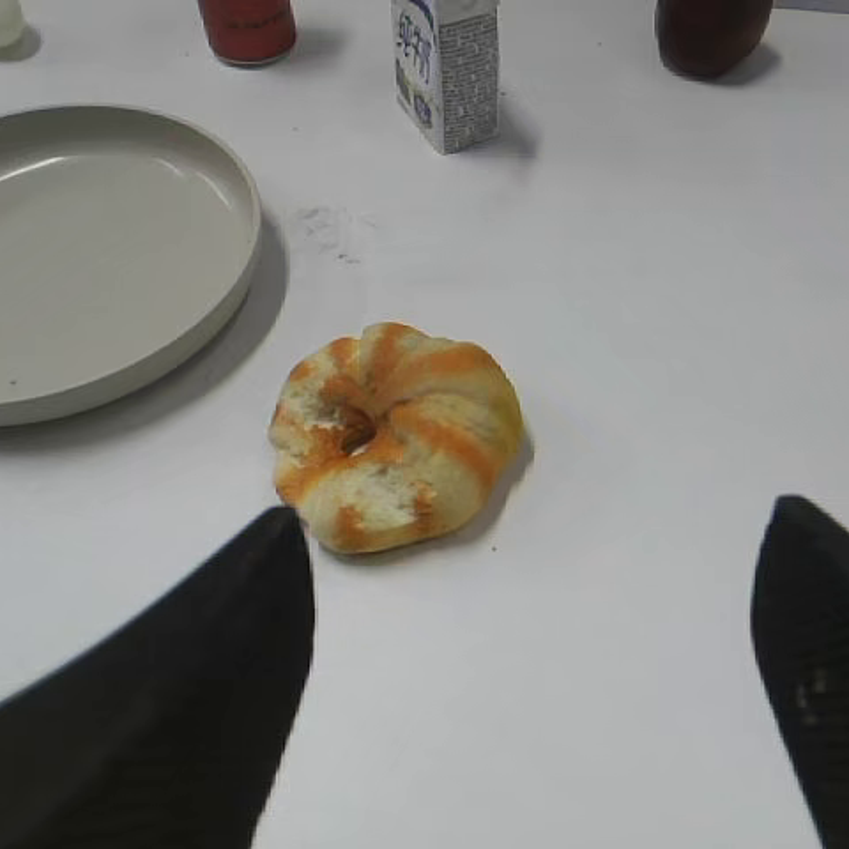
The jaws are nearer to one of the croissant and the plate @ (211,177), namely the croissant.
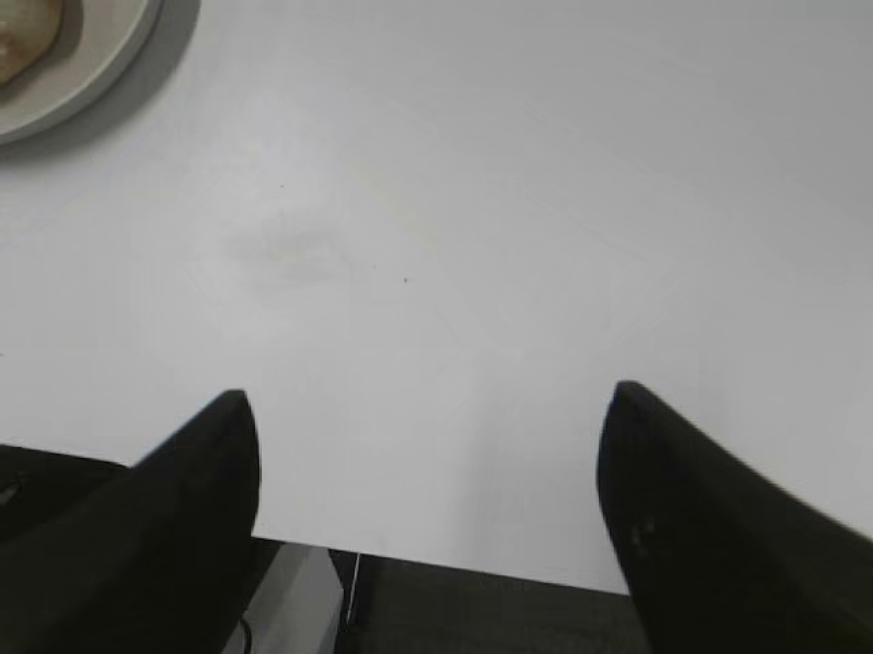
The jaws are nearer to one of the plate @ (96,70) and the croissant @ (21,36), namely the plate.
